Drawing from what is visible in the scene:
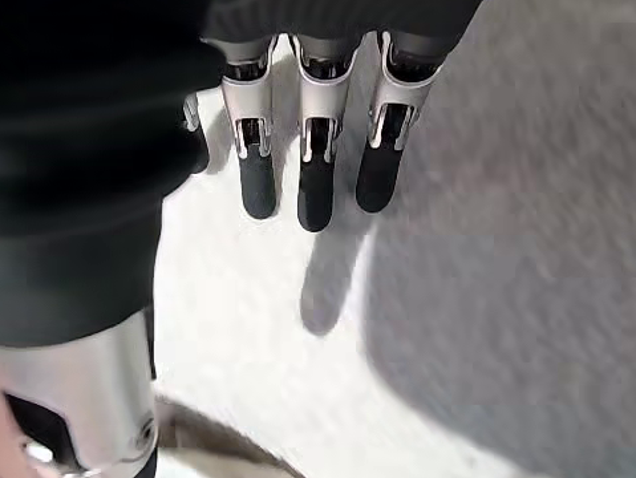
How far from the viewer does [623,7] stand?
0.419 feet

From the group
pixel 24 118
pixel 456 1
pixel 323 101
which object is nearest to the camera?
pixel 24 118

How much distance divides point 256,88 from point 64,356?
0.111m

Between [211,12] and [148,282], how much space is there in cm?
4.2

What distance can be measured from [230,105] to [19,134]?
0.114 m

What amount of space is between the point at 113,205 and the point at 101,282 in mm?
12

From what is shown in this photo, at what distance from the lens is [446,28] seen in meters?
0.086

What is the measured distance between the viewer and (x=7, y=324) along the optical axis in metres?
0.051

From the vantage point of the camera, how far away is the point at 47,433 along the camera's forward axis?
6.2 centimetres

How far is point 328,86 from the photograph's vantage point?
0.139 metres

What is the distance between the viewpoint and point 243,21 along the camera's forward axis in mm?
71

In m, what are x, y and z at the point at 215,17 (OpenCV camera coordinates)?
(-0.016, -0.035, 0.068)

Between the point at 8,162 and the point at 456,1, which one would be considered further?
the point at 456,1

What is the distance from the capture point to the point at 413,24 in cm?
8.4

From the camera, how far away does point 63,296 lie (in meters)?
0.052

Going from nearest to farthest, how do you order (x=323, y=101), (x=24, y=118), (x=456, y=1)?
(x=24, y=118) → (x=456, y=1) → (x=323, y=101)

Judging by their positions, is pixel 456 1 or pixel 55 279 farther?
pixel 456 1

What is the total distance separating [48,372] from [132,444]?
0.023 meters

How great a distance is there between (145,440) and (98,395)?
18 mm

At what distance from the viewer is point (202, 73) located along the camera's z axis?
0.188 feet

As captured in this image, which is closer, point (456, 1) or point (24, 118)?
point (24, 118)

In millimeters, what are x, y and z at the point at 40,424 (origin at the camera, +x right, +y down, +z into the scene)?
(-45, 30, 60)

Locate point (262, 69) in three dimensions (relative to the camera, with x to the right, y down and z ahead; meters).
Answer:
(-0.018, -0.054, 0.140)
